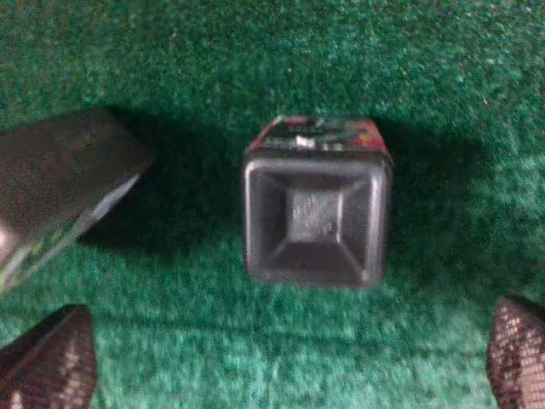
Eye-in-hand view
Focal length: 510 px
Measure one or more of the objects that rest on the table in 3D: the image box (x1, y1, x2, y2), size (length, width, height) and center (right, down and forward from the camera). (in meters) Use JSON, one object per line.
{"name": "black box", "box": [244, 117, 392, 287], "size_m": [0.039, 0.038, 0.078], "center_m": [0.016, -0.008, 0.174]}

